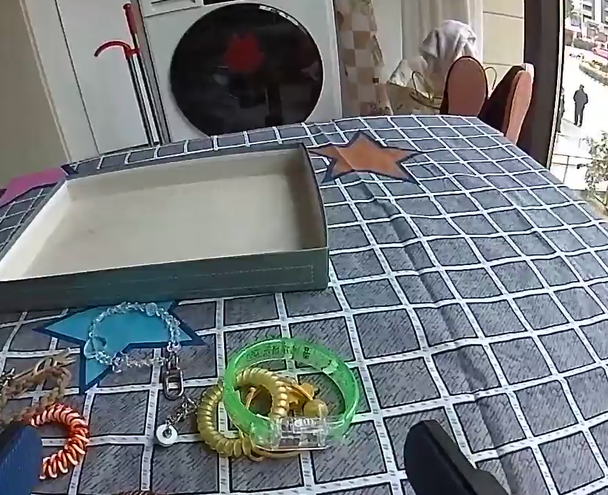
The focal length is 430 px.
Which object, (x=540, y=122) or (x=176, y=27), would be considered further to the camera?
(x=176, y=27)

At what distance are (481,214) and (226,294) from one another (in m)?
0.257

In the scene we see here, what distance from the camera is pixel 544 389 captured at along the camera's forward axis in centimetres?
22.9

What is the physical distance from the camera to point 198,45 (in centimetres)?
122.8

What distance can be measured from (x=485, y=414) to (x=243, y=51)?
4.275ft

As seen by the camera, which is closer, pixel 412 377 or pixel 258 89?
pixel 412 377

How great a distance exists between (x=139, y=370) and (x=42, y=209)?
0.859 feet

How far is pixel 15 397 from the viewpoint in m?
0.230

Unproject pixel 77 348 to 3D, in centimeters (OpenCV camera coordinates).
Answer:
(-16.1, 7.1, 27.0)

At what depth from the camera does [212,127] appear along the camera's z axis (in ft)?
4.562

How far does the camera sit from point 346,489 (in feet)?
0.613

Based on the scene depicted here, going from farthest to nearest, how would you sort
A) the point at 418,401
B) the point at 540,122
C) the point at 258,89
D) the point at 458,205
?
the point at 258,89 → the point at 540,122 → the point at 458,205 → the point at 418,401

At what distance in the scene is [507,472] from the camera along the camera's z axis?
0.613 ft

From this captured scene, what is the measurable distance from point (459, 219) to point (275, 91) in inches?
43.86

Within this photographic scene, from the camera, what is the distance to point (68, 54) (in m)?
1.156

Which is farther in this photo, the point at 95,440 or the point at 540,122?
the point at 540,122

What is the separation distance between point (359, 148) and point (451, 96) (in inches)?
20.87

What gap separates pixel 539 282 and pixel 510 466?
0.551ft

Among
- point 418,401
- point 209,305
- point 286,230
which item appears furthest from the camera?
point 286,230

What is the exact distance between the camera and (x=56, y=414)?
211 millimetres

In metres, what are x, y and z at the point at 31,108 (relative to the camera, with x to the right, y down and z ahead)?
(-0.710, -0.406, 0.950)

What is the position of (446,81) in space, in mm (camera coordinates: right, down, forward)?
(345, -390, 920)

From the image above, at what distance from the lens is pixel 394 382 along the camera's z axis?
9.48 inches
